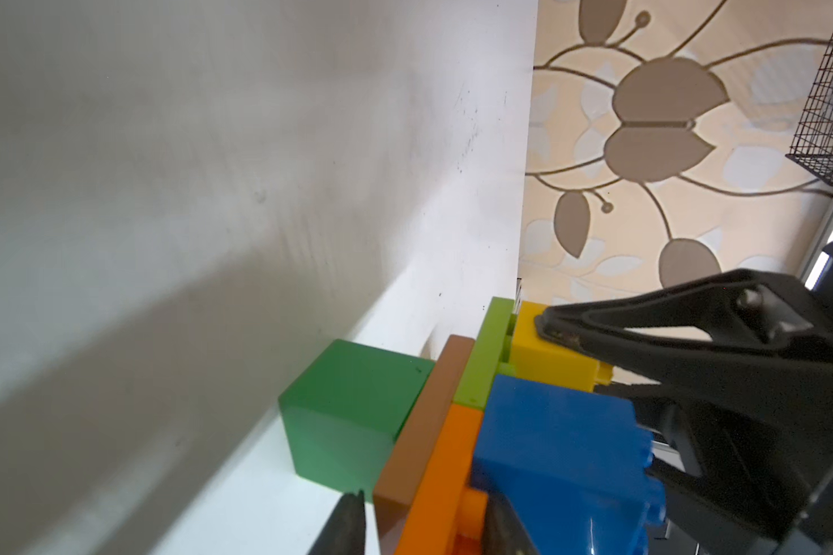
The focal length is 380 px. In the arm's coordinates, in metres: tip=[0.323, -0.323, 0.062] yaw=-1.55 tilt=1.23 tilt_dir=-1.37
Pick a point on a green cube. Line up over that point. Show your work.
Green cube: pixel (351, 408)
Going straight down, the gripper lands at: (270, 465)
Gap right in the image ≈ 0.011 m
Gap up in the image ≈ 0.016 m
Image right, in the arm's axes = (cos(yaw), sin(yaw)) = (cos(-1.55), sin(-1.55)) = (0.021, -1.000)
Image up, in the arm's axes = (-sin(yaw), cos(yaw)) = (1.000, 0.021)
Move = gap right * image right + gap up * image up = 0.011 * (0.021, -1.000) + 0.016 * (1.000, 0.021) = (0.016, -0.011) m
Target = tip + move = (0.323, -0.323) + (0.016, -0.011) = (0.339, -0.334) m
Length of the move = sqrt(0.016^2 + (-0.011)^2) = 0.019 m
Already lined up (within 0.02 m)? 0.019 < 0.02, so yes
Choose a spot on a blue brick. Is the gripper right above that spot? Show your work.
Blue brick: pixel (558, 460)
Going straight down, the gripper lands at: (270, 465)
Gap right in the image ≈ 0.010 m
Gap up in the image ≈ 0.015 m
Image right, in the arm's axes = (cos(yaw), sin(yaw)) = (cos(-1.55), sin(-1.55)) = (0.021, -1.000)
Image up, in the arm's axes = (-sin(yaw), cos(yaw)) = (1.000, 0.021)
Move = gap right * image right + gap up * image up = 0.010 * (0.021, -1.000) + 0.015 * (1.000, 0.021) = (0.015, -0.010) m
Target = tip + move = (0.323, -0.323) + (0.015, -0.010) = (0.338, -0.333) m
Length of the move = sqrt(0.015^2 + (-0.010)^2) = 0.018 m
Lined up (within 0.02 m)? 0.018 < 0.02, so yes
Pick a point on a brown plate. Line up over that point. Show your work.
Brown plate: pixel (422, 420)
Going straight down, the gripper lands at: (270, 465)
Gap right in the image ≈ 0.012 m
Gap up in the image ≈ 0.017 m
Image right, in the arm's axes = (cos(yaw), sin(yaw)) = (cos(-1.55), sin(-1.55)) = (0.021, -1.000)
Image up, in the arm's axes = (-sin(yaw), cos(yaw)) = (1.000, 0.021)
Move = gap right * image right + gap up * image up = 0.012 * (0.021, -1.000) + 0.017 * (1.000, 0.021) = (0.017, -0.012) m
Target = tip + move = (0.323, -0.323) + (0.017, -0.012) = (0.340, -0.335) m
Length of the move = sqrt(0.017^2 + (-0.012)^2) = 0.021 m
Already lined up (within 0.02 m)? 0.021 >= 0.02, so no
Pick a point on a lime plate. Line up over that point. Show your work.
Lime plate: pixel (487, 355)
Going straight down, the gripper lands at: (270, 465)
Gap right in the image ≈ 0.044 m
Gap up in the image ≈ 0.022 m
Image right, in the arm's axes = (cos(yaw), sin(yaw)) = (cos(-1.55), sin(-1.55)) = (0.021, -1.000)
Image up, in the arm's axes = (-sin(yaw), cos(yaw)) = (1.000, 0.021)
Move = gap right * image right + gap up * image up = 0.044 * (0.021, -1.000) + 0.022 * (1.000, 0.021) = (0.023, -0.044) m
Target = tip + move = (0.323, -0.323) + (0.023, -0.044) = (0.346, -0.367) m
Length of the move = sqrt(0.023^2 + (-0.044)^2) = 0.050 m
Already lined up (within 0.02 m)? 0.050 >= 0.02, so no
